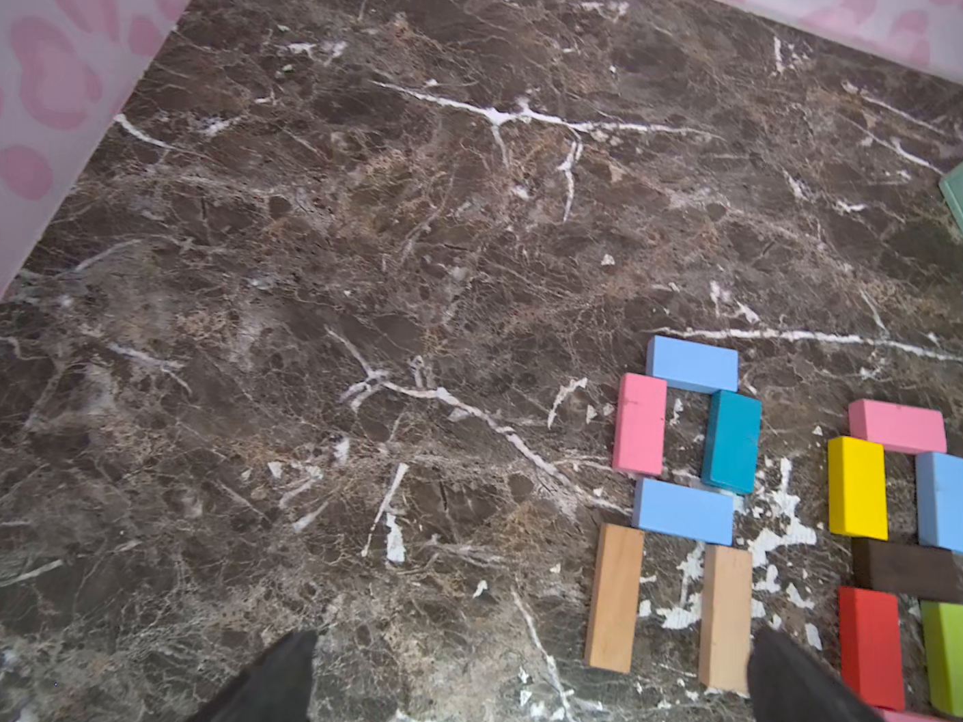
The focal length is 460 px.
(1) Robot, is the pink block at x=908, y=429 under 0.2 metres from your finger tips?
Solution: No
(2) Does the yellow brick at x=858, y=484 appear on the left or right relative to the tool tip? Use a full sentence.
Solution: With respect to the fingers, the yellow brick at x=858, y=484 is located on the right.
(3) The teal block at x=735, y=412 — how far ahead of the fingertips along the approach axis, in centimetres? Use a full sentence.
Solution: For the fingertips to be even with the teal block at x=735, y=412, the arm must advance 20.8 centimetres.
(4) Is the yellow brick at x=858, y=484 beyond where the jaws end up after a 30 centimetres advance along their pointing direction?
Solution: No
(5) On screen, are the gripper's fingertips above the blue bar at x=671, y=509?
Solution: No.
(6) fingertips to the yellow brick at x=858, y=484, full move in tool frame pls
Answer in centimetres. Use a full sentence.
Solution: In the end effector's own frame, reaching the yellow brick at x=858, y=484 takes a move of 21.8 centimetres right, 9.9 centimetres down and 18.5 centimetres forward.
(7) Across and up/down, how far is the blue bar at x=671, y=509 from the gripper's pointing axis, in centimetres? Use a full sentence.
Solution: To line the gripper up with the blue bar at x=671, y=509 in its own frame, it should move 8.8 centimetres right and 10.1 centimetres down.
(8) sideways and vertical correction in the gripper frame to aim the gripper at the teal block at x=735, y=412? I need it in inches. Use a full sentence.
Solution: To line the gripper up with the teal block at x=735, y=412 in its own frame, it should move 5.4 inches right and 2.4 inches down.
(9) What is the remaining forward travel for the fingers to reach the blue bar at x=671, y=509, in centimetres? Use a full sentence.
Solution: Along where the gripper points, the separation between its tips and the blue bar at x=671, y=509 is 16.3 centimetres.
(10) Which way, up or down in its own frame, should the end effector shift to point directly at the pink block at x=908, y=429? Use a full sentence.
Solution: In the gripper's frame, the vertical direction toward the pink block at x=908, y=429 is down.
